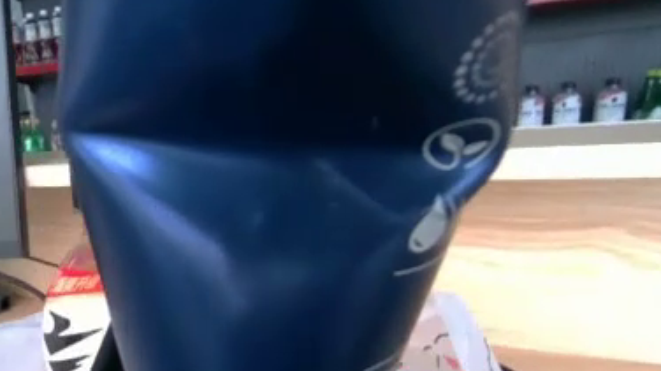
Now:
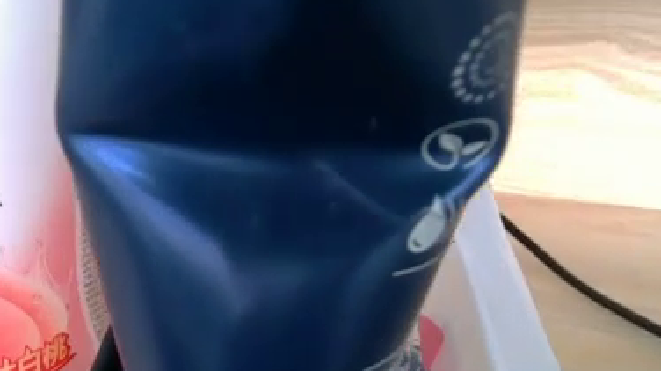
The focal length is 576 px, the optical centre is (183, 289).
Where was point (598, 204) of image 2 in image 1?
[635, 363]
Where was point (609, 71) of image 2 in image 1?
[621, 250]
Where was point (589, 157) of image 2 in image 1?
[618, 321]
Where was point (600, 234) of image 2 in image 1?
out of view
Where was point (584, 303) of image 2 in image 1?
out of view
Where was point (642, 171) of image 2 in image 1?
out of view
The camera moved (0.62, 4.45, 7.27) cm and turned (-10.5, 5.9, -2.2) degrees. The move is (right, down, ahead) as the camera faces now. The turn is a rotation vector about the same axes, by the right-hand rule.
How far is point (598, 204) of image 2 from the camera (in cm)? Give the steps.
Match in image 1: (635, 363)
Lens distortion: small
With the camera's turn undone = (635, 363) rotated by (10.5, -5.9, 2.2) degrees = (542, 270)
Disparity in y = 270 - 204 = 66 px
Pixels from centre = 270 - 289 = -19 px
Depth = (focal length * move down - pixels from centre * move ahead) / disparity = (576 * 4.45 - (-19) * 7.27) / 66 = (2563.2 - (-138.13)) / 66 = 2701.33 / 66 = 40.9 cm
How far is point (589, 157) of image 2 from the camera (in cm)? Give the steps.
Match in image 1: (618, 321)
Lens distortion: small
With the camera's turn undone = (618, 321) rotated by (10.5, -5.9, 2.2) degrees = (533, 231)
Disparity in y = 231 - 157 = 74 px
Pixels from centre = 231 - 289 = -58 px
Depth = (focal length * move down - pixels from centre * move ahead) / disparity = (576 * 4.45 - (-58) * 7.27) / 74 = (2563.2 - (-421.66)) / 74 = 2984.86 / 74 = 40.3 cm
